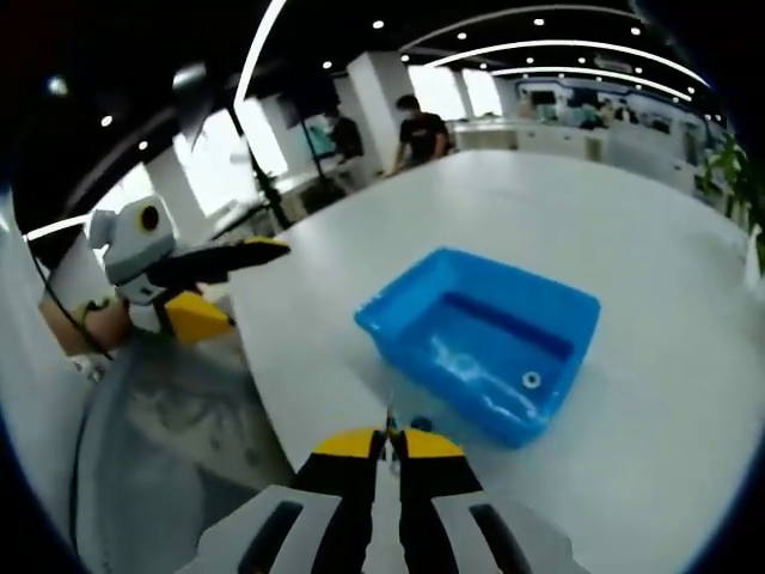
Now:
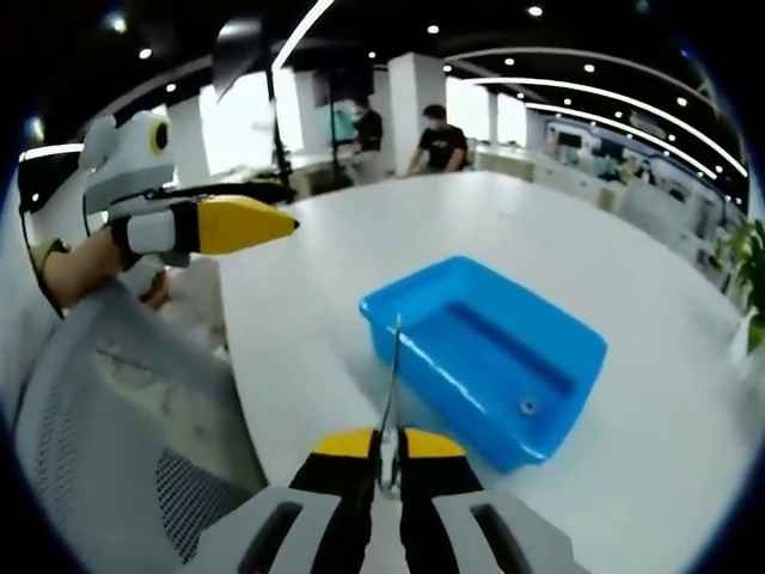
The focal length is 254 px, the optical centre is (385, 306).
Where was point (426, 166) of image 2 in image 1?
[410, 159]
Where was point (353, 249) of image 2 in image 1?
[349, 262]
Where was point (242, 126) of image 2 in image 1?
[222, 163]
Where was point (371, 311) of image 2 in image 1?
[366, 320]
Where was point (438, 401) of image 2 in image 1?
[439, 390]
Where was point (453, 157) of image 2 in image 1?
[437, 142]
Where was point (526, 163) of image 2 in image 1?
[507, 131]
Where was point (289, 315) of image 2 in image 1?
[301, 337]
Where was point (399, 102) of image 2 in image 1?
[368, 102]
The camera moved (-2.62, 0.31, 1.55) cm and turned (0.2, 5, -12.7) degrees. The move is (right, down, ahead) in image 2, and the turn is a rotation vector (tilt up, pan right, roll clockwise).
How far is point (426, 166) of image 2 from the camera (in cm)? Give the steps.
In image 1: (410, 159)
Lens distortion: too large to triangulate
Depth ≈ 214.2 cm
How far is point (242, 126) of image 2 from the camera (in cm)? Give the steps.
In image 1: (222, 163)
Lens distortion: too large to triangulate
Depth ≈ 257.2 cm
